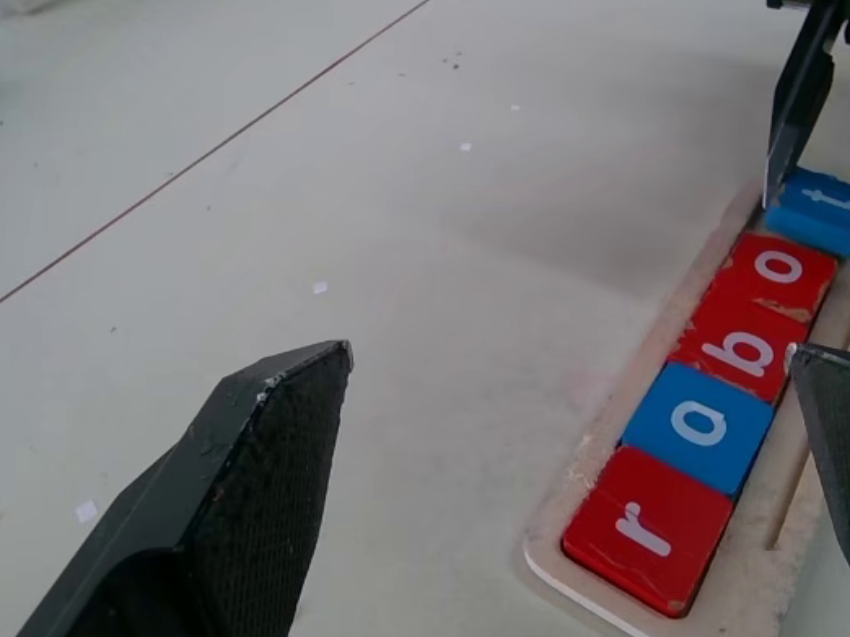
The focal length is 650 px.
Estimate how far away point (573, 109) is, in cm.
29.3
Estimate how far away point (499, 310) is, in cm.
21.6
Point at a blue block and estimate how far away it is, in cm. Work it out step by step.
Pixel: (697, 422)
Endpoints: (645, 398), (756, 453)
Apparent size = √((756 - 645)² + (453 - 398)²) = 124 px
Physical size ≈ 3.2 cm
Distance from the camera = focal length × physical size / apparent size = 650 × 3.2 / 124 = 16.8 cm
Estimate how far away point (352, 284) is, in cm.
22.7
